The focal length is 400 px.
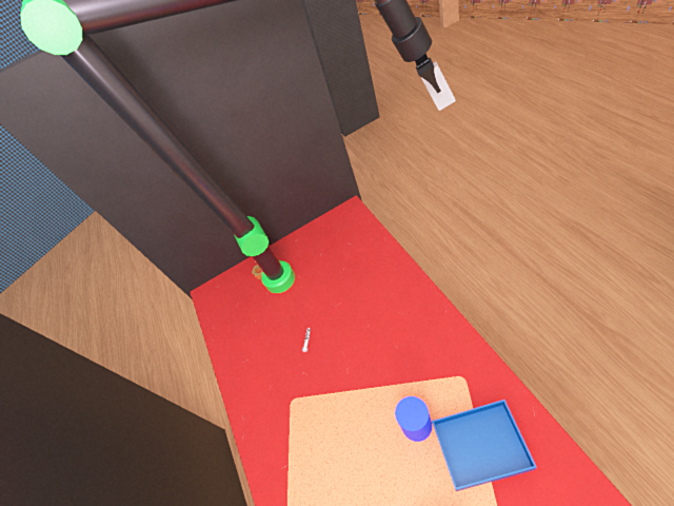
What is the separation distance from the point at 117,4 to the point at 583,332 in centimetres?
163.5

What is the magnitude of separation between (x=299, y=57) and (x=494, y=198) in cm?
144.4

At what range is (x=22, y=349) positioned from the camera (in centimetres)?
83.5

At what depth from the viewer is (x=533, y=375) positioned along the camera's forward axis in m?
1.412

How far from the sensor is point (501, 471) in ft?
1.995

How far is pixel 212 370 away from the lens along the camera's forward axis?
5.810 ft

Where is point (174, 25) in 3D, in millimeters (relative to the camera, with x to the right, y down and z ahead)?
(-259, -362, 632)

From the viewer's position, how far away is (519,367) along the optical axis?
1.441m

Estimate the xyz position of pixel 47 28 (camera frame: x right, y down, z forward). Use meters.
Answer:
(-0.327, -0.253, 0.449)

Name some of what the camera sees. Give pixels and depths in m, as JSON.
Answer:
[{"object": "tray", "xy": [482, 446], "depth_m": 0.635}, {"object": "cylinder", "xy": [414, 419], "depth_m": 0.619}, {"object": "block", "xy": [444, 92], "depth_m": 0.788}]

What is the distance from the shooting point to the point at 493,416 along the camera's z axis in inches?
25.81

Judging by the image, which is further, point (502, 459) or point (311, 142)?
point (311, 142)

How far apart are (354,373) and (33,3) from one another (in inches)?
27.84

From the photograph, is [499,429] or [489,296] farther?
[489,296]

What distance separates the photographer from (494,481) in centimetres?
60.5

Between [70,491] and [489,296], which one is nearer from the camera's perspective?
[70,491]

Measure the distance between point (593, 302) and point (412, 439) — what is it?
1.213m

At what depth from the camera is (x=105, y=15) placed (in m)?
0.476
